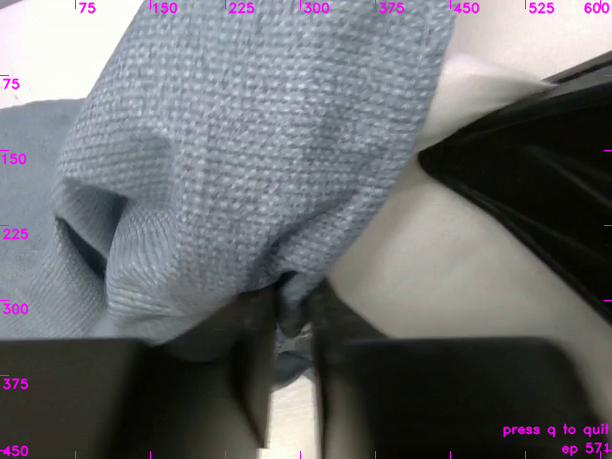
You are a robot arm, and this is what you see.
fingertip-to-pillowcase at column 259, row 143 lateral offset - left by 0.007 m
